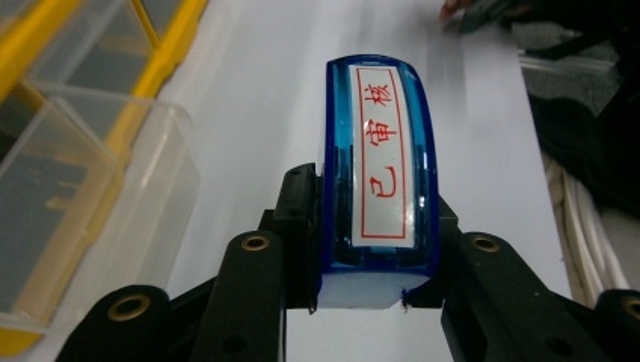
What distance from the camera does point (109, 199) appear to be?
0.806ft

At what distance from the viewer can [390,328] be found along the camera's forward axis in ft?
0.732

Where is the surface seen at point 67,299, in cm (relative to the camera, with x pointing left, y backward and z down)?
(16.8, -21.6, 7.9)

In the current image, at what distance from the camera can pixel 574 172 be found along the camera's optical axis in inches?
12.29

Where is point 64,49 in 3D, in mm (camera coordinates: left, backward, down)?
(155, -197, -80)

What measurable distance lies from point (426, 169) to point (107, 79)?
0.265 meters

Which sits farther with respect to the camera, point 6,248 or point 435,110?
point 435,110

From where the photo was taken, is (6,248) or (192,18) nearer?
(6,248)

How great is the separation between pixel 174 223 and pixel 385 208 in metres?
0.179

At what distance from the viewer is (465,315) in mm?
69

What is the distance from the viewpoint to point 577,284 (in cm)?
27.6

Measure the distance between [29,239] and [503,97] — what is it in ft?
1.289

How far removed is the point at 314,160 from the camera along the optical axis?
0.286 metres

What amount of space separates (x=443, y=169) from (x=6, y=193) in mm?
291

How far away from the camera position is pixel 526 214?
268 millimetres

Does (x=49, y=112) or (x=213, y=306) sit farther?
(x=49, y=112)

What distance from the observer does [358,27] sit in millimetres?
370

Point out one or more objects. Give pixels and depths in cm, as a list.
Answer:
- blue stamp (381, 171): 7.2 cm
